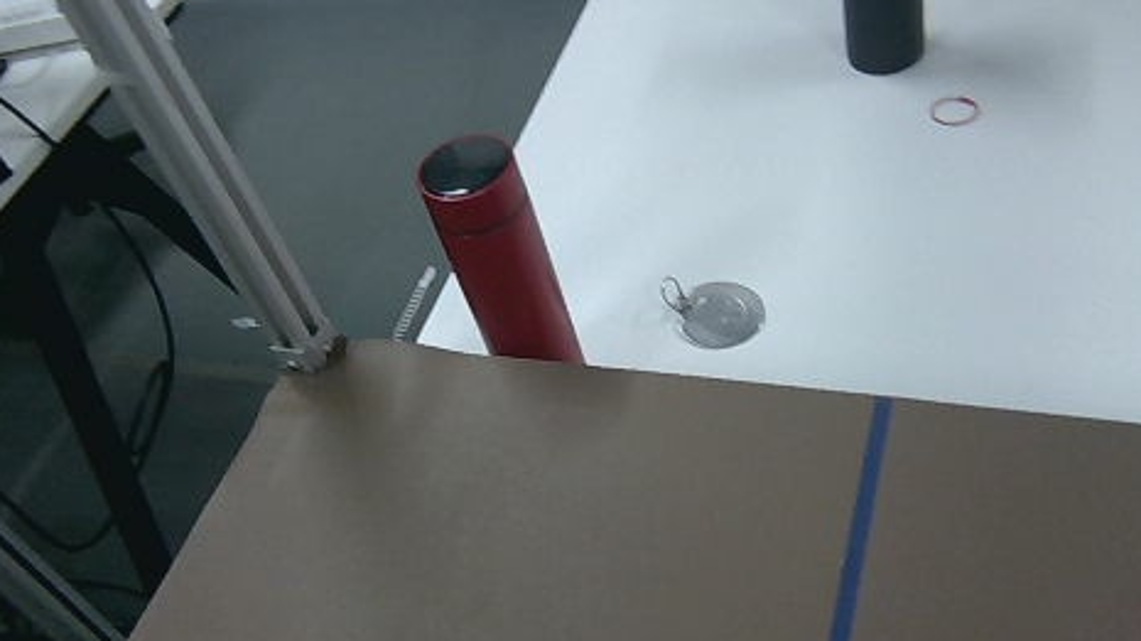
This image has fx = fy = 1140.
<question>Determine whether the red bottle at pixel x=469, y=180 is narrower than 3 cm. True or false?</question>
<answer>False</answer>
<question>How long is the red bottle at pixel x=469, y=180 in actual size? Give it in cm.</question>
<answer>Around 14.4 cm</answer>
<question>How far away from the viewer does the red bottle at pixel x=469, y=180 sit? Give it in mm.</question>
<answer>Around 622 mm</answer>
